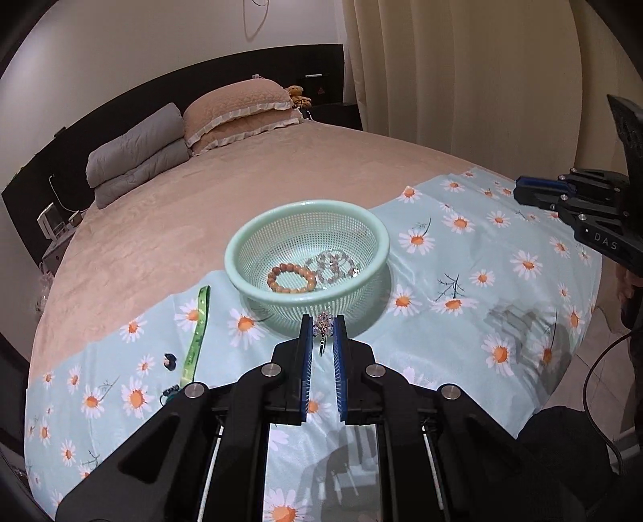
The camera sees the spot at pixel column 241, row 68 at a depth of 124.7 cm.
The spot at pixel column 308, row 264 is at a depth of 38.4 cm.
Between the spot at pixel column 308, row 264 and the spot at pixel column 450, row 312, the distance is 22.0 cm.
